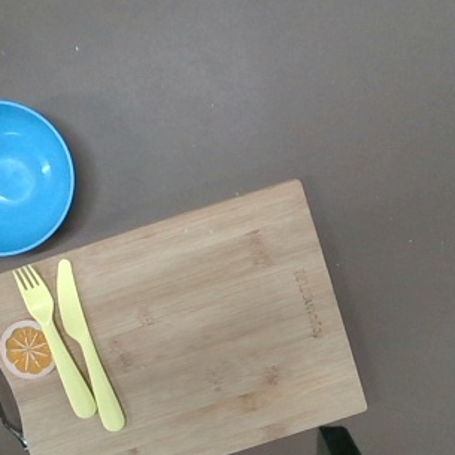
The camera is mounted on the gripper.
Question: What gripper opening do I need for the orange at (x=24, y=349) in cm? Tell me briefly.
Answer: A gripper closing on the orange at (x=24, y=349) needs an opening of about 4.4 centimetres.

